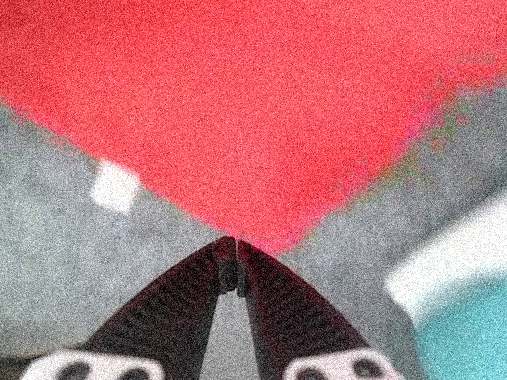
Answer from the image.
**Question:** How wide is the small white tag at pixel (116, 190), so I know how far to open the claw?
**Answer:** 2.2 cm

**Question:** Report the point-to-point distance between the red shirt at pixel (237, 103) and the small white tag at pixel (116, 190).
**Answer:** 7.7 cm

